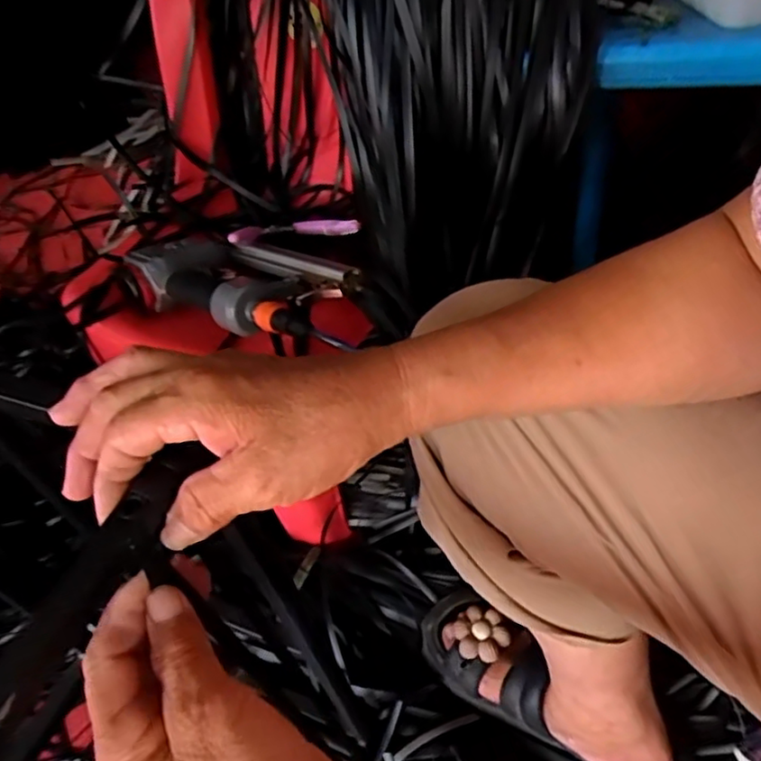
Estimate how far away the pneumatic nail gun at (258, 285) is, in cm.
65.7
